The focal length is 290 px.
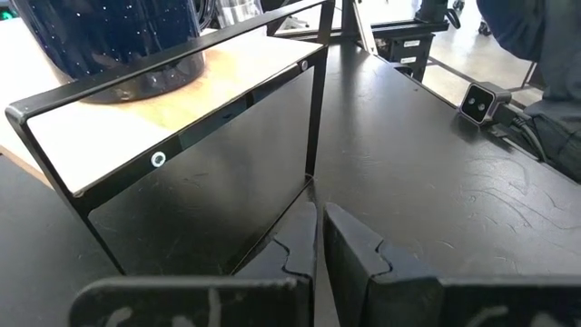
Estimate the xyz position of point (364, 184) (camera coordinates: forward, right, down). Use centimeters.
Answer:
(33.0, 8.0, 2.1)

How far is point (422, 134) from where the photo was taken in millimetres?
403

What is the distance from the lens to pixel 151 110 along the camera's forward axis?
0.162m

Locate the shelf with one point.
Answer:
(137,119)

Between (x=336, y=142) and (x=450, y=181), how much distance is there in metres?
0.147

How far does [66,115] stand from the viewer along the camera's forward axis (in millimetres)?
160

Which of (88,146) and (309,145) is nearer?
(88,146)

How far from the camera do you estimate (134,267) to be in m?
0.260

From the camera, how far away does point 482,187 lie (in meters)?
0.316

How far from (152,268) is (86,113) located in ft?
0.506

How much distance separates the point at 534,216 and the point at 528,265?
6.4 cm

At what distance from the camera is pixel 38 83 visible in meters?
0.226

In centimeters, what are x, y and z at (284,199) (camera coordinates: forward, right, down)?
(31.9, -0.9, 3.6)

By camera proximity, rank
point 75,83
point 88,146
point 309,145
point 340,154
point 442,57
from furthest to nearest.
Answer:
point 442,57 → point 340,154 → point 309,145 → point 88,146 → point 75,83

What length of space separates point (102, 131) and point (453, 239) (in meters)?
0.284

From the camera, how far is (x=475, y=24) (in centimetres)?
392.5

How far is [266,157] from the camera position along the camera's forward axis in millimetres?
381

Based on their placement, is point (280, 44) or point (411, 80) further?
point (411, 80)
